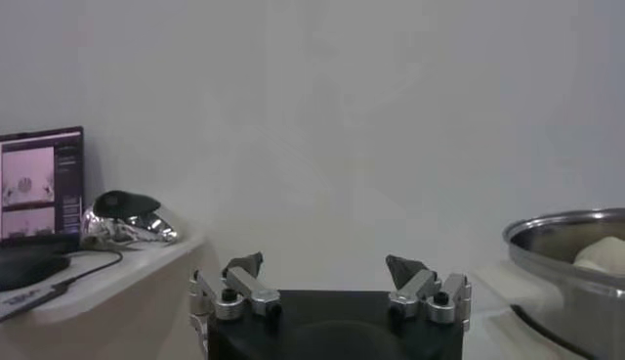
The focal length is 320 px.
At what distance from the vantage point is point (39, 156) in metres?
0.695

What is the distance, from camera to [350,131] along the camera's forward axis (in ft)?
2.128

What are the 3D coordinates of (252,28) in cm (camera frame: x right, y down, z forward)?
(-12.8, -31.6, 66.5)

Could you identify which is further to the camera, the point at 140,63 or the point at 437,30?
the point at 140,63

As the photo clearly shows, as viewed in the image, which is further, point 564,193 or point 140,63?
point 140,63

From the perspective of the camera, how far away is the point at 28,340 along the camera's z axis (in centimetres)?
77.5

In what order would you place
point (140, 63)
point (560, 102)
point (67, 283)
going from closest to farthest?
1. point (67, 283)
2. point (560, 102)
3. point (140, 63)

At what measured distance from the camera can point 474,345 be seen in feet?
1.708

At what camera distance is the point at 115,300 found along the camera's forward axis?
73.6cm

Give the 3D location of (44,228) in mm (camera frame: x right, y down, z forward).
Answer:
(-577, 101, 680)

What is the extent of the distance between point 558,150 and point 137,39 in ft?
2.918

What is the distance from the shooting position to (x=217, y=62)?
676 mm

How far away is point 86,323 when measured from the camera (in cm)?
75.1

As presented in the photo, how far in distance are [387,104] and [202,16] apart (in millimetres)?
431

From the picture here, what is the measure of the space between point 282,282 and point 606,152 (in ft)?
2.200

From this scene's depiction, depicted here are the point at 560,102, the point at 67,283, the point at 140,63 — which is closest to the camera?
the point at 67,283

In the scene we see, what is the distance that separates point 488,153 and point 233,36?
56.6 cm

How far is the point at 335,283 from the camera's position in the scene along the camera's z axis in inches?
26.21

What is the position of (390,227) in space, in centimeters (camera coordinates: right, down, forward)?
(15.3, 9.3, 64.7)

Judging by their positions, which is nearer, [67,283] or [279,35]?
[67,283]

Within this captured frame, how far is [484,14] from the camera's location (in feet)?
1.997

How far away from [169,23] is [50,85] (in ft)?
1.038

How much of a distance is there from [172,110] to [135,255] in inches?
12.46
